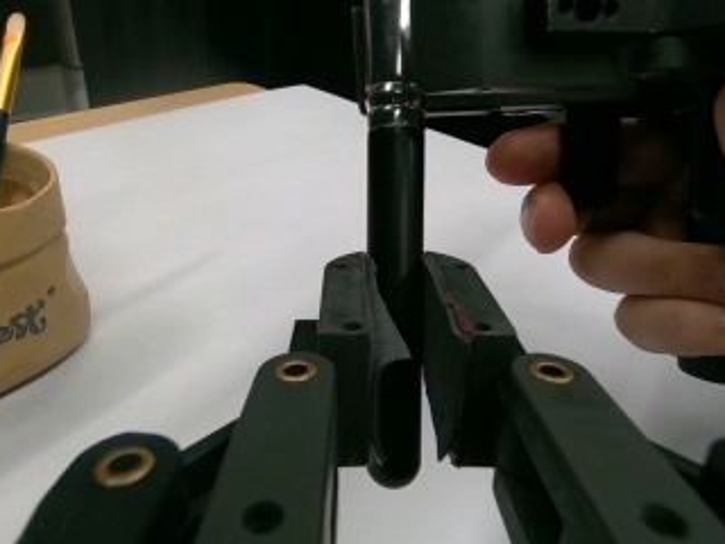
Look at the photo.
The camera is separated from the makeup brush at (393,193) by 8.8 centimetres.
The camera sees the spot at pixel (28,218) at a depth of 16.4 centimetres.
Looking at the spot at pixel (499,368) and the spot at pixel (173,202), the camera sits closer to the spot at pixel (499,368).
